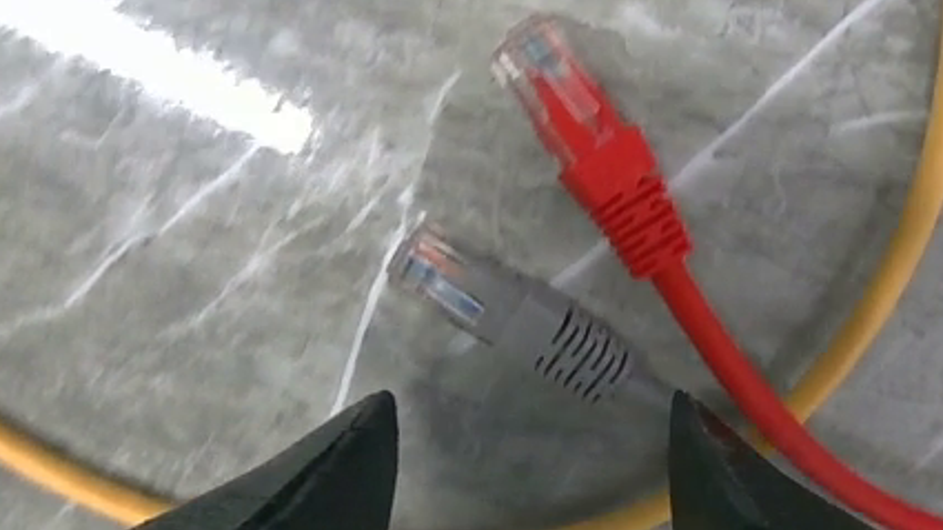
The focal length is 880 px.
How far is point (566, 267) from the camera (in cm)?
15.4
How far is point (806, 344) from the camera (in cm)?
16.2
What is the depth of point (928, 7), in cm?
14.1
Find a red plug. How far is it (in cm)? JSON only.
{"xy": [578, 118], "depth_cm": 13.9}
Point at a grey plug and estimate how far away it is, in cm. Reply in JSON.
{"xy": [502, 311], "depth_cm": 15.5}
